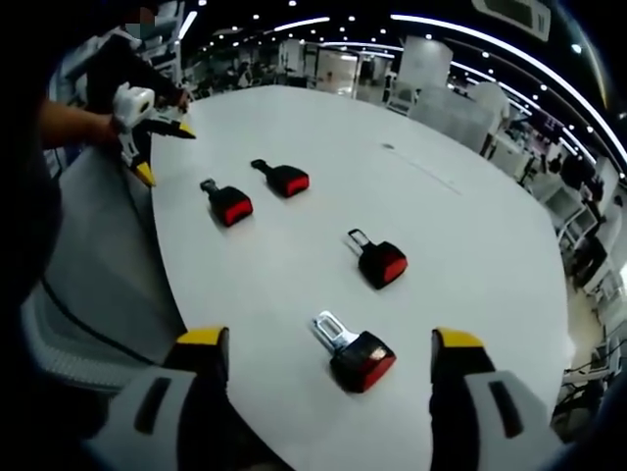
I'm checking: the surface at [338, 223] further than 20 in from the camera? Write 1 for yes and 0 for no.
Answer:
0
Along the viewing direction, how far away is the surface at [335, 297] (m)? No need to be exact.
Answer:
roughly 0.22 m
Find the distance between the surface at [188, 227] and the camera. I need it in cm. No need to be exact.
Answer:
roughly 27 cm
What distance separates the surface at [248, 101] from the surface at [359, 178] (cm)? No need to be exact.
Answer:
roughly 95 cm
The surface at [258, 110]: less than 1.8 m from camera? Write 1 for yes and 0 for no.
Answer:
1
